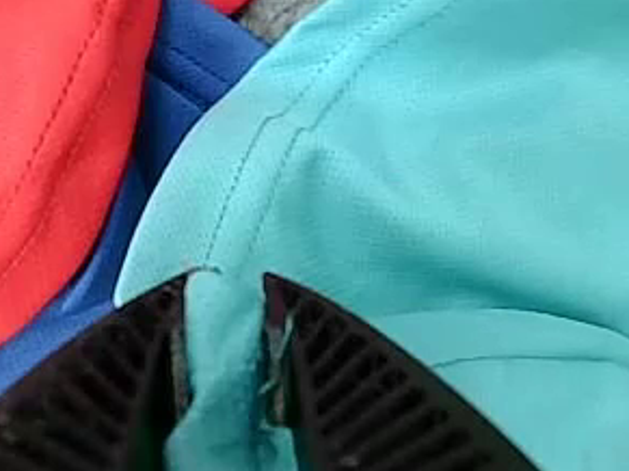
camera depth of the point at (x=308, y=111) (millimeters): 188
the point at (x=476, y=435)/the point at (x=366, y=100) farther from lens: point at (x=366, y=100)
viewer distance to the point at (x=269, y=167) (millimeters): 181
